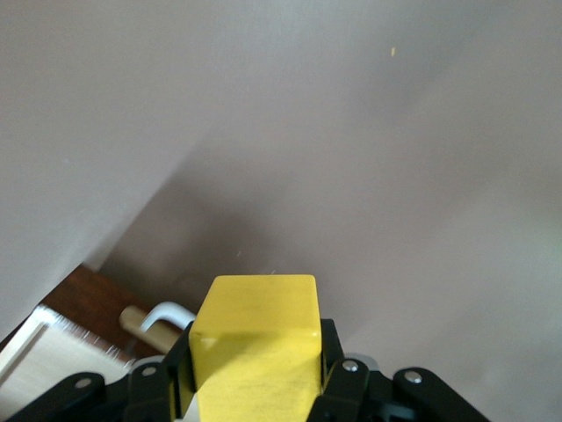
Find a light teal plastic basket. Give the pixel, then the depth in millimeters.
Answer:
not in view
